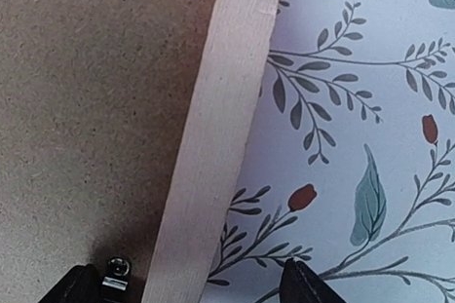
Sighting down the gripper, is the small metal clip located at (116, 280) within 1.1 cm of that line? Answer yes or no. No.
